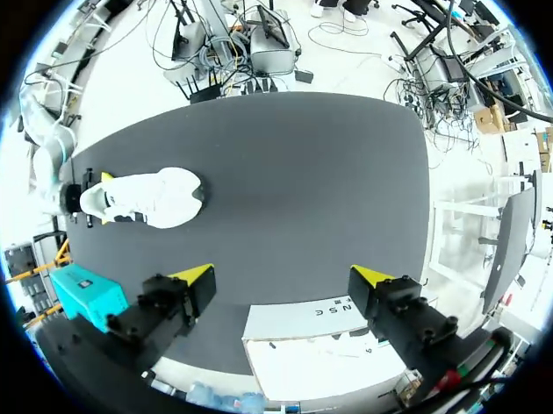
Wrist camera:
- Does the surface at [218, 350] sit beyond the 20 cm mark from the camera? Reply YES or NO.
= YES.
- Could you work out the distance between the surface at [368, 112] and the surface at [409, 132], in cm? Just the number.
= 10.8
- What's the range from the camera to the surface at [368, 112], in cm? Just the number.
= 29.7
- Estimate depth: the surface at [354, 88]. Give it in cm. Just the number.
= 99.1
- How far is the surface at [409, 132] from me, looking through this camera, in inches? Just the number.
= 11.7
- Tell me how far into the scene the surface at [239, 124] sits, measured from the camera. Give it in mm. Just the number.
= 307
